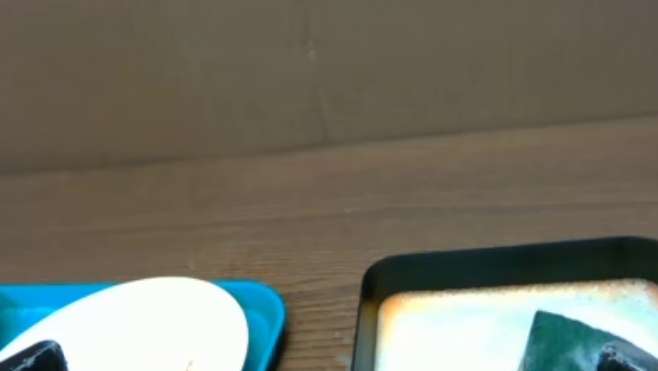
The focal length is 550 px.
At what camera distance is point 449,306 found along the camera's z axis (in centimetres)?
35.2

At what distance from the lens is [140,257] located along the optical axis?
51.2 cm

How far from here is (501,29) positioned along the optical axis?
55.4 cm

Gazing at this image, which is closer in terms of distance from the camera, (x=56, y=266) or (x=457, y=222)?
(x=457, y=222)

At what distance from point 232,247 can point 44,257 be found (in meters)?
0.21

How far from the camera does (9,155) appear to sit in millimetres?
784

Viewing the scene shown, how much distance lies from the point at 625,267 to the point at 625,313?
0.102 ft

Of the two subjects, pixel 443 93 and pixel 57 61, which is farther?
pixel 57 61

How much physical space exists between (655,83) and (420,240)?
0.32m

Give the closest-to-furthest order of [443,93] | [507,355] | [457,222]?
[507,355] → [457,222] → [443,93]

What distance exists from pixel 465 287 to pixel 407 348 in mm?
61

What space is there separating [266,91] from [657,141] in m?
0.41

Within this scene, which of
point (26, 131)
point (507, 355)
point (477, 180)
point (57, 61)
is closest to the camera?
point (507, 355)

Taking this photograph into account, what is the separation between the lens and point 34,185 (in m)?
0.74

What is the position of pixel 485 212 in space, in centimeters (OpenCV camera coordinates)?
(13.4, 2.3, 46.8)

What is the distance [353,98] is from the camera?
623 millimetres

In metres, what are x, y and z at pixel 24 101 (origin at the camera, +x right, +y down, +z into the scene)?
(-0.409, -0.113, 0.724)

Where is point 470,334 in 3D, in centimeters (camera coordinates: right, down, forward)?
(8.5, 8.9, 32.8)

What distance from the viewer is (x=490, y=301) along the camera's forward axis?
1.140ft

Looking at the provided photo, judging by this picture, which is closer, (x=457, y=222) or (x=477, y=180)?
(x=457, y=222)

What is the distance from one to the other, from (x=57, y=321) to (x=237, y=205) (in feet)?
0.70

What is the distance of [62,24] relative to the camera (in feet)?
2.13

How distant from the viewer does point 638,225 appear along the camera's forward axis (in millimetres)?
412
